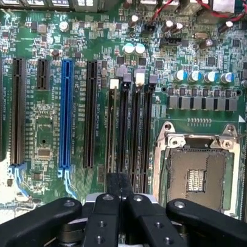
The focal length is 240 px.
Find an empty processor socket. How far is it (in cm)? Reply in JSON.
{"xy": [198, 174], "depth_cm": 21.2}
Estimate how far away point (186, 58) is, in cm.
20.8
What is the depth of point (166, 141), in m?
0.21
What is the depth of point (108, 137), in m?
0.21
